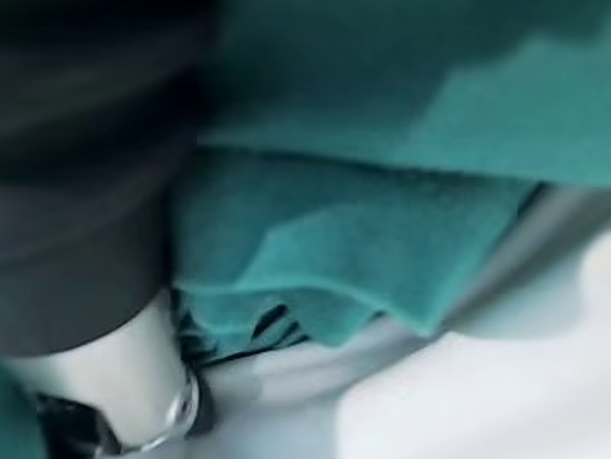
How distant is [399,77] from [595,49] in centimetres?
2.2

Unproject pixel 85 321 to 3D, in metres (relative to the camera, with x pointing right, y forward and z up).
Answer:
(-0.034, 0.077, -0.014)

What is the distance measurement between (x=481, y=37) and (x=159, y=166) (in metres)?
0.043

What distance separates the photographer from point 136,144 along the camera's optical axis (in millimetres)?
66

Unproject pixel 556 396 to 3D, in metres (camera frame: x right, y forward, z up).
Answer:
(0.044, 0.087, -0.029)

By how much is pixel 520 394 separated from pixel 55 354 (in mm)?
81

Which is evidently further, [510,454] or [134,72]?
[510,454]

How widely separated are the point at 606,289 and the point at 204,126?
0.229 feet

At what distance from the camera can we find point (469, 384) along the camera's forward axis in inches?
3.70

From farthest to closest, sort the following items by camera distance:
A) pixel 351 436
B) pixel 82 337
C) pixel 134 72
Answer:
pixel 351 436 > pixel 82 337 > pixel 134 72

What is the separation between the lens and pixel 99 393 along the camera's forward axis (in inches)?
3.37

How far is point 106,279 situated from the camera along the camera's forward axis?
74mm

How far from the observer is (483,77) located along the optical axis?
0.217 feet

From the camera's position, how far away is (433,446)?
95mm

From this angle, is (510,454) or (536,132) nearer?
(536,132)

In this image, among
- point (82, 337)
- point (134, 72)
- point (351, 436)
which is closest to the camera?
point (134, 72)

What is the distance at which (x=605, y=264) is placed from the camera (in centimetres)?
8.5

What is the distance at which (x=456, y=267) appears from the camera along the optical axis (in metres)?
0.078

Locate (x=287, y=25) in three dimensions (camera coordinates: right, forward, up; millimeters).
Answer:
(-2, 65, 25)

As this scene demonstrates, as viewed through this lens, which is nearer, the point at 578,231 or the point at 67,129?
the point at 67,129

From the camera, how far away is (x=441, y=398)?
96 mm
